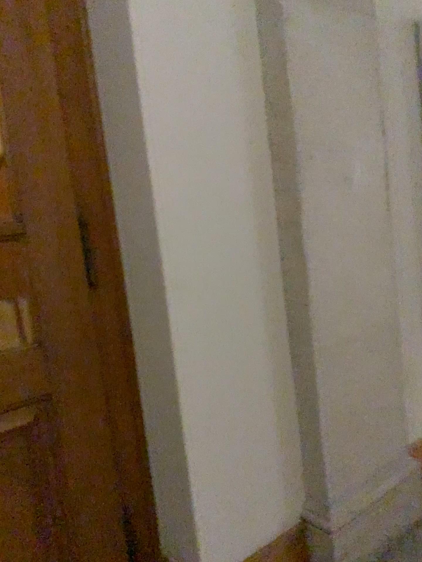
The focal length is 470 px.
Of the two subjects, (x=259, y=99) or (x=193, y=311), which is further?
(x=259, y=99)

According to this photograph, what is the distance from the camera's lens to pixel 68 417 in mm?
1474

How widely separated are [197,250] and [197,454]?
65cm

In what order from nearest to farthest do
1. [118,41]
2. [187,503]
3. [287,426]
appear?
[118,41] < [187,503] < [287,426]

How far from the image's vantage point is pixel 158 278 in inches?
55.0

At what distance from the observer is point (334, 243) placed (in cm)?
173

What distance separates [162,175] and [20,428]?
0.86 meters

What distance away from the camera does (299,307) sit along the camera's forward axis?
1627mm

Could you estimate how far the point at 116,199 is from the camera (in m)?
1.49

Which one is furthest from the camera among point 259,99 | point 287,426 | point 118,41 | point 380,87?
point 380,87

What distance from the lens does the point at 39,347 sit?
1.41m

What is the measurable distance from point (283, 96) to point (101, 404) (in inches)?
46.5

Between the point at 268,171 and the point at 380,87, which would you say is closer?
the point at 268,171

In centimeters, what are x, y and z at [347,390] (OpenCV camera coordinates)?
(53, 45, 180)

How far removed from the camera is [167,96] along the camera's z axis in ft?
4.57

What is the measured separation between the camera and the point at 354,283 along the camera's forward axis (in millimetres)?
1812

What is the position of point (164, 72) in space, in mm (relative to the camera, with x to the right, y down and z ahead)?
(-133, -596, 1385)

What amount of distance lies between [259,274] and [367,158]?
2.16 feet

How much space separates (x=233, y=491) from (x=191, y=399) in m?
0.39

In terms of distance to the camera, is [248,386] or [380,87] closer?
[248,386]

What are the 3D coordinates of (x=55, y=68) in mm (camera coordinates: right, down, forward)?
(-474, -633, 1438)

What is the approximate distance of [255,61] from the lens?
1590mm

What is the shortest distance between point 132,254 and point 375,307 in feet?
3.42
